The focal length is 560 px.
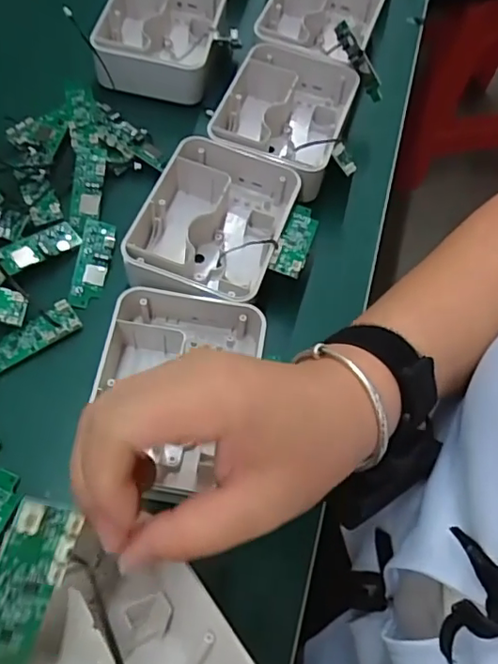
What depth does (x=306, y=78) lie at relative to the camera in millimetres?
492

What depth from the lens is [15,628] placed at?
198mm

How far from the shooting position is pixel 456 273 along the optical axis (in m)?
0.31

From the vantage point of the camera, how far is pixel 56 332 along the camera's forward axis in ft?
1.26

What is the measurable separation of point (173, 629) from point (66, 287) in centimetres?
24.5

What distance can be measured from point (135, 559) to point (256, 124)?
419mm

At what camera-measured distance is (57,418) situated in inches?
14.58

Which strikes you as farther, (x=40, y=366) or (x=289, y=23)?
(x=289, y=23)

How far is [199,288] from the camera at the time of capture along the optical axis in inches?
14.81

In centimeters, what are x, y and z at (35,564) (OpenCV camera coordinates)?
(-7.6, 8.3, 20.0)

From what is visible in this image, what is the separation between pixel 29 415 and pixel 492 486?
0.28m

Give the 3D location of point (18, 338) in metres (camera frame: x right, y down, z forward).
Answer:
(-0.159, 0.004, 0.383)

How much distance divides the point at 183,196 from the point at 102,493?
0.980 ft

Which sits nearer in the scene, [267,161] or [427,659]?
[427,659]

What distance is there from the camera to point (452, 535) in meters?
0.25

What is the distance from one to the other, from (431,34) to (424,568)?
1.04 m

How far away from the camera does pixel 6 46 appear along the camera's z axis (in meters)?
1.25

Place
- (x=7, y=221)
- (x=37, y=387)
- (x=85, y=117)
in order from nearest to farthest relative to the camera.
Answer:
(x=37, y=387), (x=7, y=221), (x=85, y=117)

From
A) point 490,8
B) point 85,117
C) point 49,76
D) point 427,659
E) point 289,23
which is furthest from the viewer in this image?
point 49,76

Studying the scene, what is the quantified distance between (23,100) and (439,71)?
96.6 cm

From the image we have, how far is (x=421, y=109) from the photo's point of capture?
1261 millimetres

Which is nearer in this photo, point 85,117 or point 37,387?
point 37,387

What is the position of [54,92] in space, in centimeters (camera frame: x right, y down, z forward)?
(-47.6, -58.8, 136.3)
